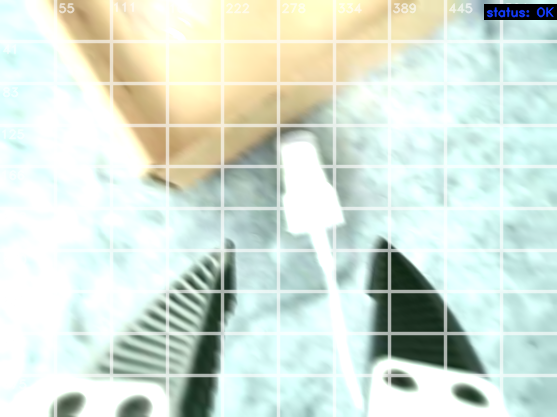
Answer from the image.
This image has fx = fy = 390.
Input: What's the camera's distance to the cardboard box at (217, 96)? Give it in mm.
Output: Approx. 199 millimeters.
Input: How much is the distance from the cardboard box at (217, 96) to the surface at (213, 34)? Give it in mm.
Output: Approx. 32 millimeters.
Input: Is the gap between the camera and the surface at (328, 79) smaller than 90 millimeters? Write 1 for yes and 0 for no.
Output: 0
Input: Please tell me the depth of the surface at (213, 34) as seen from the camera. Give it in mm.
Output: Approx. 200 millimeters.
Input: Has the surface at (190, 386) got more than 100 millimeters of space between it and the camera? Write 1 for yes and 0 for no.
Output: 0
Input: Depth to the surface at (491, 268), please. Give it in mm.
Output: Approx. 186 millimeters.
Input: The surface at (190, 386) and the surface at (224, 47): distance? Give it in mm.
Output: Approx. 168 millimeters.
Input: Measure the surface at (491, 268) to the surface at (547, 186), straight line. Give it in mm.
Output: Approx. 47 millimeters.
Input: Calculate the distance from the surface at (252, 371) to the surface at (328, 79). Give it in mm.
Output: Approx. 138 millimeters.
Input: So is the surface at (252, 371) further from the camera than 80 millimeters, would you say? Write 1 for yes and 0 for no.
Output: 1
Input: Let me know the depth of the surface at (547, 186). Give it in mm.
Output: Approx. 187 millimeters.
